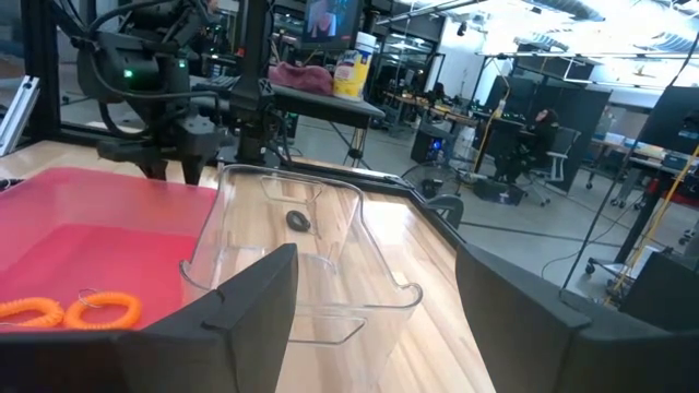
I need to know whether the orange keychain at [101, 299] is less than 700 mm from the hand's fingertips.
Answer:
yes
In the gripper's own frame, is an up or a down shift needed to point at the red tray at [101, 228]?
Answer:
down
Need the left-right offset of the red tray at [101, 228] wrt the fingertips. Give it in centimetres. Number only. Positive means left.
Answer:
30.2
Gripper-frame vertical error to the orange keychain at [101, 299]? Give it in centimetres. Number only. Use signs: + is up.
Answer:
-13.5
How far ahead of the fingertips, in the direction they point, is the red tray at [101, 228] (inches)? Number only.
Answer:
11.0
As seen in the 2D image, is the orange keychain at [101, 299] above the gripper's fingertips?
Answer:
no
